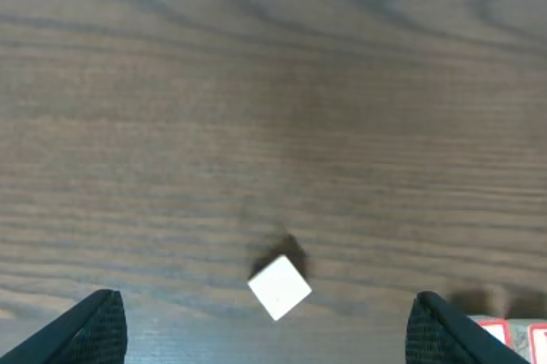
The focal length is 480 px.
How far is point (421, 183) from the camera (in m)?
0.362
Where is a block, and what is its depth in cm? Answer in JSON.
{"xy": [543, 338], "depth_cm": 30.9}
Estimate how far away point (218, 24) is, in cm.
38.6
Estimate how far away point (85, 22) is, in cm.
38.0
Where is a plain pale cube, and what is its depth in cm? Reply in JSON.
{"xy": [280, 287], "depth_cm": 30.8}
